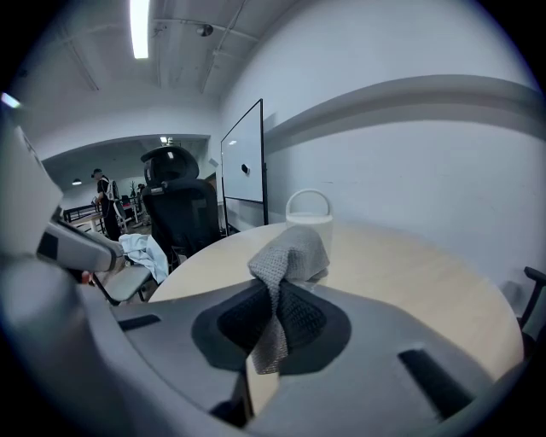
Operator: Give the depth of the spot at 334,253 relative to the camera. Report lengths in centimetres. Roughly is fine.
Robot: Around 38 cm.
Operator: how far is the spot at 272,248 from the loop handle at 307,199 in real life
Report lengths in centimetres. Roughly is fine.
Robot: Approximately 99 cm.
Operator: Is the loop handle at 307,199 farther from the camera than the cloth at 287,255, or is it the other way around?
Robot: The loop handle, I'd say.
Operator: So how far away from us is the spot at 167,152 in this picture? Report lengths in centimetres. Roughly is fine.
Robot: That's 40 cm.
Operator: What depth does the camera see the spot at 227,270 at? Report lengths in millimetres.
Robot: Looks like 325 mm.
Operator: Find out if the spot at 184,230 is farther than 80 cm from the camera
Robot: No.
